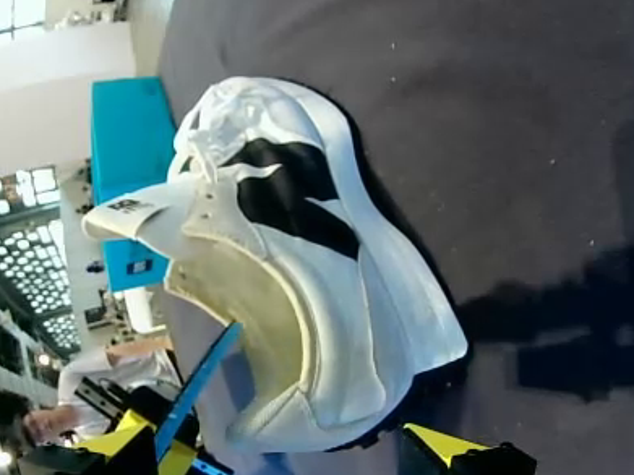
Q: How do the surface at <558, 375> and the surface at <8, 380> compare, which is closer to the camera?
A: The surface at <558, 375>.
Q: is the surface at <73, 209> further away than 3.4 meters from cam
Return a boolean.
A: True
Q: Range to the surface at <287, 70>? Give it in meters.
A: 0.26 meters.
Q: Distance, the surface at <558, 375> to the surface at <73, 209>? Give it in meters.
A: 7.56 meters.
